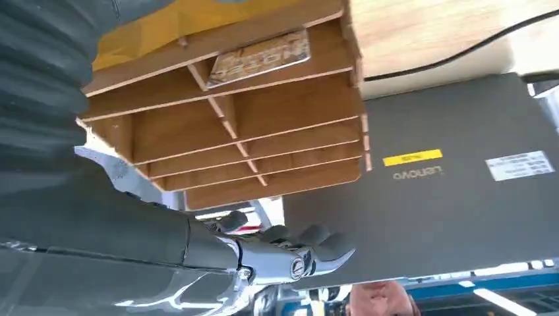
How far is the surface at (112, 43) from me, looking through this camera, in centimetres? 18.9 centimetres
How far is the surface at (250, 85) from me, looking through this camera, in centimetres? 18.9 centimetres
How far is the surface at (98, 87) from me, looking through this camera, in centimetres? 18.8 centimetres
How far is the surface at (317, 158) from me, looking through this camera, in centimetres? 25.8 centimetres
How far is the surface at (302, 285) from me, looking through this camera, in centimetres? 32.5 centimetres
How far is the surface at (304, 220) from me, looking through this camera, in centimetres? 35.8 centimetres
